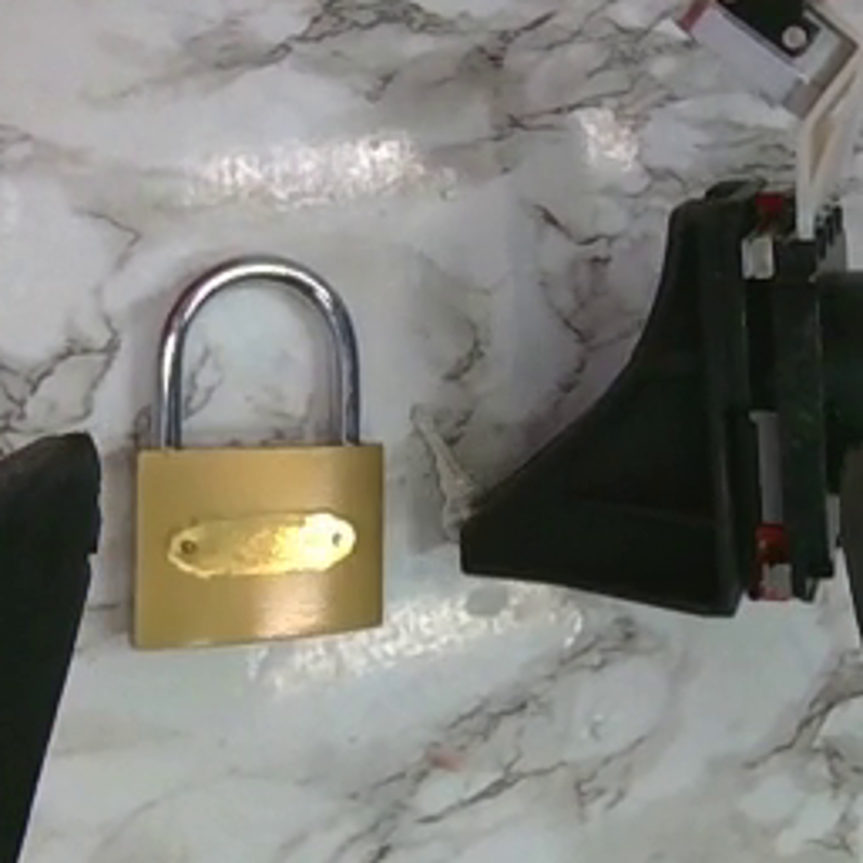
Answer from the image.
Am I right that the brass padlock at (256,545) is wider than 0.1 m?
1) Yes
2) No
2
What is the length of the brass padlock at (256,545) at its widest or tallest, whichever is longer?
1) 0.099 m
2) 0.205 m
1
Depth to the brass padlock at (256,545), please.
1) 0.337 m
2) 0.226 m
3) 0.152 m
1
